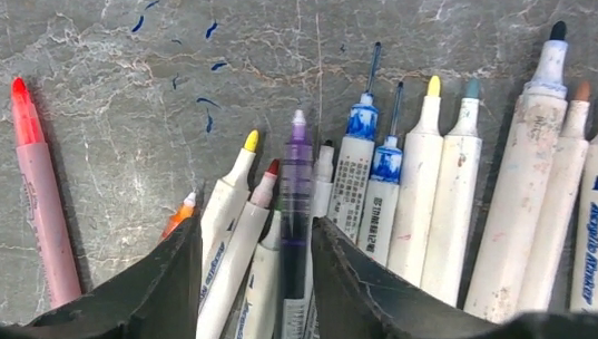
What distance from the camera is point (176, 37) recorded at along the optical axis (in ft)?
0.575

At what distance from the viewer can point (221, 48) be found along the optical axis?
0.575ft

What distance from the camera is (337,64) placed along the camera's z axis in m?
0.175

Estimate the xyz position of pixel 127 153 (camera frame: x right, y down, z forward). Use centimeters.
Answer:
(-6.4, -0.6, 17.6)

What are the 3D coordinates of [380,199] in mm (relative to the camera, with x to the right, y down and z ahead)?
(27, 10, 166)

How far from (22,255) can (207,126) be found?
3.43 inches

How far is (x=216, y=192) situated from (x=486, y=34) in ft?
0.361

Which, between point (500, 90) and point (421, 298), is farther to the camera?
point (500, 90)

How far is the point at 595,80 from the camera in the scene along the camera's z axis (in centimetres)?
17.4

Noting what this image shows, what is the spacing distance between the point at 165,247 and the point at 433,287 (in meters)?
0.097

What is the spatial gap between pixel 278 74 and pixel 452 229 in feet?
0.265

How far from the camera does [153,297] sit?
0.270ft

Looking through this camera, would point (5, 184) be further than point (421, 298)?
Yes

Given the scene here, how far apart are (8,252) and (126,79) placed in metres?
0.081

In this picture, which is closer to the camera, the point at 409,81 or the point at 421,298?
the point at 421,298

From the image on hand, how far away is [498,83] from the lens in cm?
17.4

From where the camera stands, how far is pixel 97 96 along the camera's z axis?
17.6cm

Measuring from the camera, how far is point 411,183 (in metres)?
0.166

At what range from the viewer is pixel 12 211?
0.176 m

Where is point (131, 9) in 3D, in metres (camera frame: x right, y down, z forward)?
(-0.063, -0.060, 0.175)

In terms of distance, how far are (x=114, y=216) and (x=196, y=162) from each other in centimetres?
3.8
